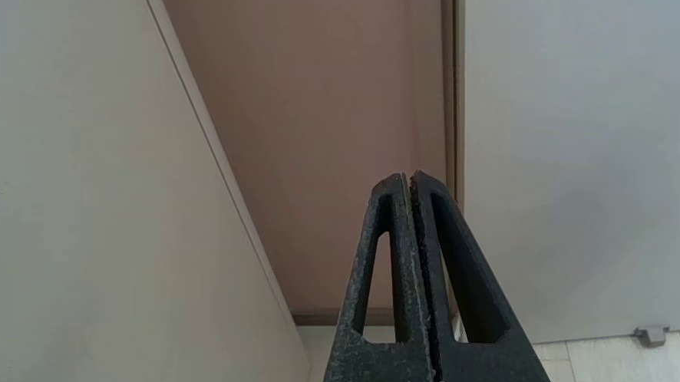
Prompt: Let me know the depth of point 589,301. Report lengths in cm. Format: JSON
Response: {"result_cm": 76.3}

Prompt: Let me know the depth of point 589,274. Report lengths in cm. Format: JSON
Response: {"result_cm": 71.9}

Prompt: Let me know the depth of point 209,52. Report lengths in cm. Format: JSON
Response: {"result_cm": 63.3}

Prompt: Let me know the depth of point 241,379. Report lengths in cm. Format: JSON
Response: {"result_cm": 63.8}

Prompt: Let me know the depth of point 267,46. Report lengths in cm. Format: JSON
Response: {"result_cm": 61.5}

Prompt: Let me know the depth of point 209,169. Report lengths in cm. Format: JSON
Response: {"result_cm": 57.2}

